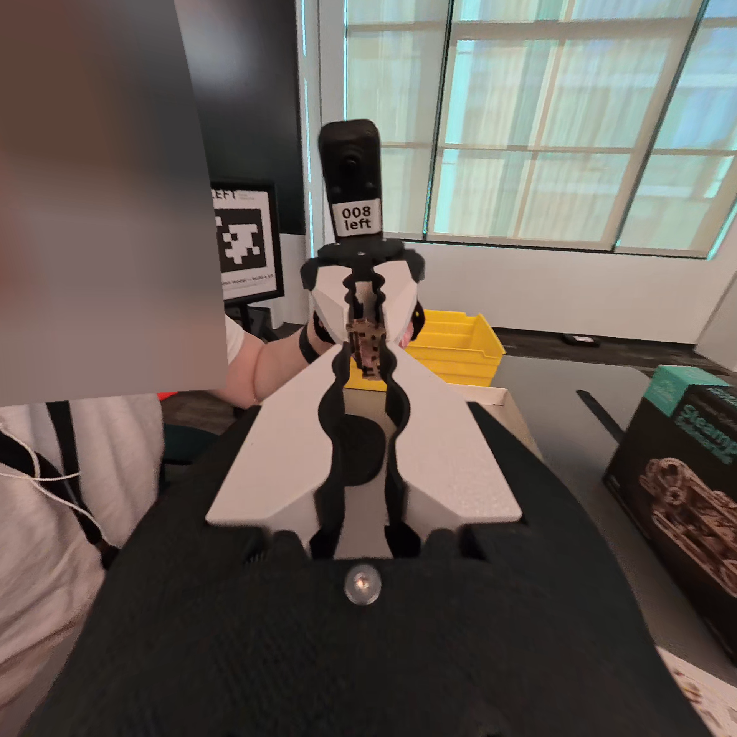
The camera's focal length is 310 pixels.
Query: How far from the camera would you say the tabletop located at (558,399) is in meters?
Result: About 0.57 meters
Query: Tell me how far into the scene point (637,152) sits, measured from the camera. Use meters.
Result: About 2.27 meters
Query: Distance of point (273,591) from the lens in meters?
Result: About 0.05 meters
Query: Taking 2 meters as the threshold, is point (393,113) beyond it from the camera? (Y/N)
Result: Y
